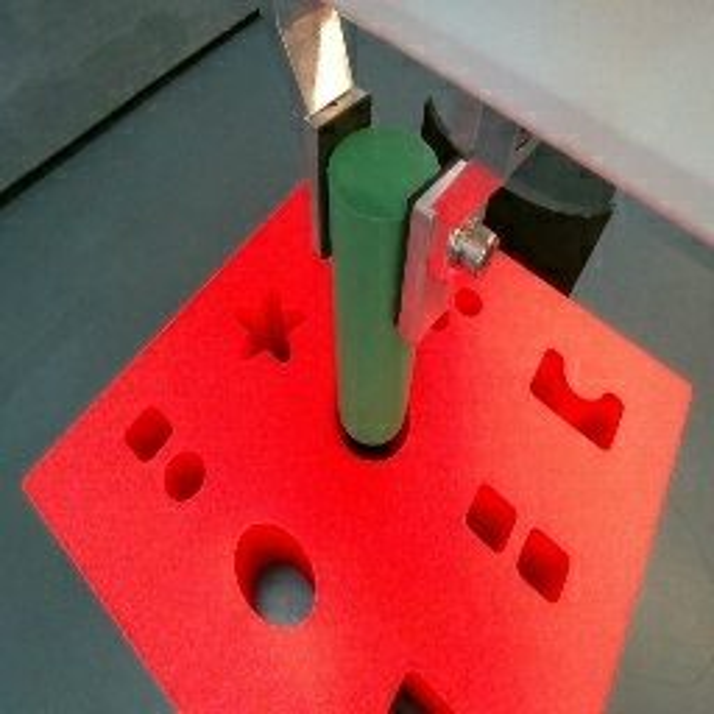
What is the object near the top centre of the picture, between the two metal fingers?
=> It is a green cylinder-shaped peg.
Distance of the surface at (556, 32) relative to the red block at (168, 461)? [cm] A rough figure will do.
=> 18
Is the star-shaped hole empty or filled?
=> The star-shaped hole is empty.
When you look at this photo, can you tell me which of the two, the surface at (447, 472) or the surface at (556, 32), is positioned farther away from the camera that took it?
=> surface at (447, 472)
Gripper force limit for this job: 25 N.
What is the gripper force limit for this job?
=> 25 N
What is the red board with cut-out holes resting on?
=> A grey surface
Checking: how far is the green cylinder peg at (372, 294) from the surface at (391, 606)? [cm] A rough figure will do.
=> 10
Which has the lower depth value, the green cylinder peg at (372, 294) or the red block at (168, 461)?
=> green cylinder peg
